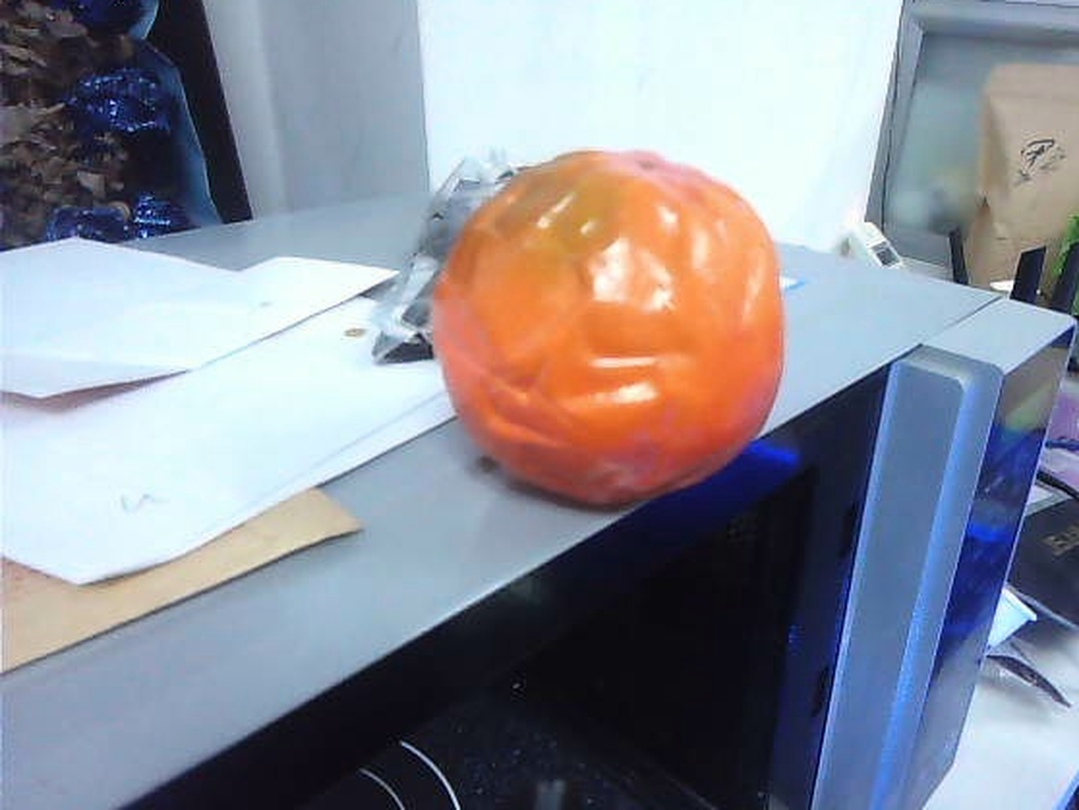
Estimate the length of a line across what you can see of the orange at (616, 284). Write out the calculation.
Physical size ≈ 7.5 cm
Endpoints: (514, 476), (681, 164)
Size in pixels = sqrt((681 - 514)^2 + (476 - 164)^2) = 354 px
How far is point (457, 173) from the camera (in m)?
0.43
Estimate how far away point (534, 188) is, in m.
0.18
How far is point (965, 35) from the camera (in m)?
1.04
